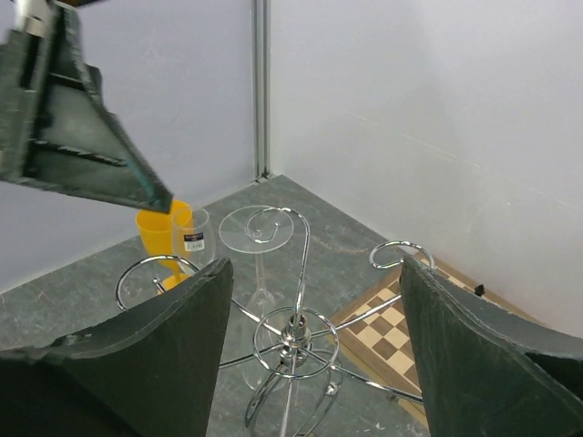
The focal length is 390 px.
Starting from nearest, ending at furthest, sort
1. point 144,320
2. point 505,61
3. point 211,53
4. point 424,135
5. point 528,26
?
1. point 144,320
2. point 528,26
3. point 505,61
4. point 424,135
5. point 211,53

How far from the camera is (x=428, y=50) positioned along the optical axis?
632 millimetres

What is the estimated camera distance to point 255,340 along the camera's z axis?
602mm

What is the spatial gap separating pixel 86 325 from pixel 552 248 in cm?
76.0

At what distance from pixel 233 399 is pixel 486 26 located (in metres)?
0.650

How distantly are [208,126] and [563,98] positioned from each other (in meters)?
0.696

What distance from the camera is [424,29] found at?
0.625m

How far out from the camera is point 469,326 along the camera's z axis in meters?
0.080

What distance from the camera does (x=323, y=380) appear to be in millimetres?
581

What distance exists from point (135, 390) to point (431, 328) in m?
0.075

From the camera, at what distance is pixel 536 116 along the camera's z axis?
54.9cm

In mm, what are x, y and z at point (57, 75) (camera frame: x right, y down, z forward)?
(-127, -78, 223)

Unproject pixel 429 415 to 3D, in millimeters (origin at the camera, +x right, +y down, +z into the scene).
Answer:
(40, 57, 110)

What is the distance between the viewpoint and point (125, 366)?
70 millimetres

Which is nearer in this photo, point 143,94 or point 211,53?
point 143,94

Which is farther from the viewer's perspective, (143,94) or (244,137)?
(244,137)

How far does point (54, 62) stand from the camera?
0.224 meters
